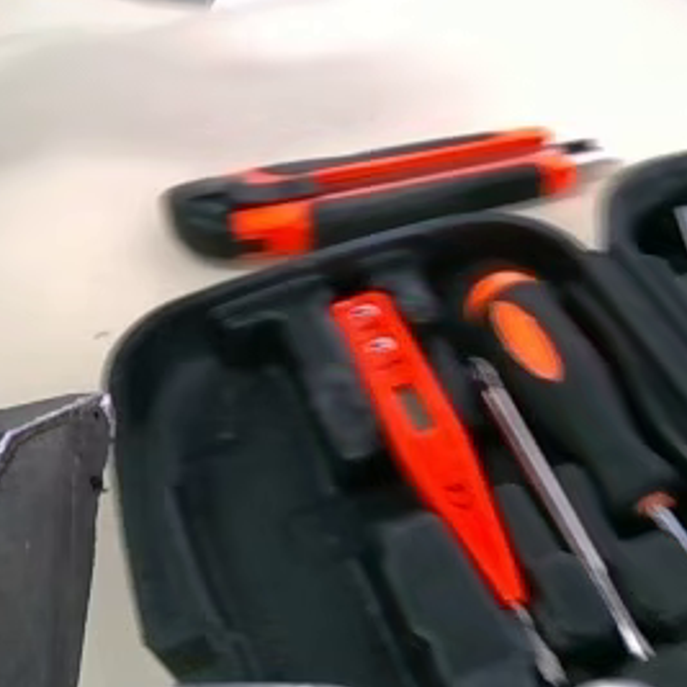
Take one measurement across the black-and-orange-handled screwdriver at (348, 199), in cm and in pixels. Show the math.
Real size: about 15.0 cm
Edge pixels: (177, 227), (601, 160)
Apparent size = sqrt((601 - 177)^2 + (227 - 160)^2) = 429 px
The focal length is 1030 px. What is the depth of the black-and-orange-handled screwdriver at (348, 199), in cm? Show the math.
Depth = focal length * real size / apparent size = 1030 * 15.0 / 429 = 36.0 cm
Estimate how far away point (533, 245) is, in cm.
30.3
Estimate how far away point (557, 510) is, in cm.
24.3
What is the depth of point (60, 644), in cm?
8.3
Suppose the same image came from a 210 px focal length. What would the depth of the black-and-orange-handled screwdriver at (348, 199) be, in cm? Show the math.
Depth = focal length * real size / apparent size = 210 * 15.0 / 429 = 7.3 cm
